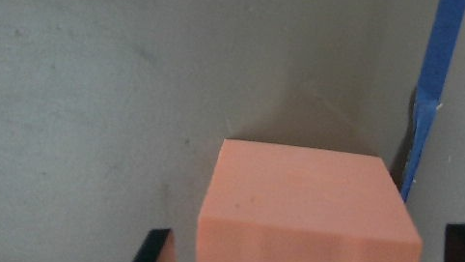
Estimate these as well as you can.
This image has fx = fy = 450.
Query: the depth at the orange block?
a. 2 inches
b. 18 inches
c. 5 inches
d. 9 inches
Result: c
